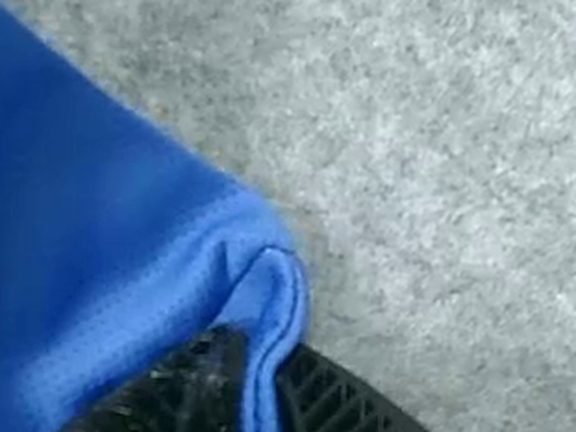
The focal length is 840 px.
What depth does the camera see pixel (212, 21) at in cm? -> about 14.2 cm
What's the depth of pixel (221, 154) in this frame in cm? -> about 14.3 cm
Please tell me the depth of pixel (345, 228) as seen from the camera. Answer in cm. -> about 14.4 cm
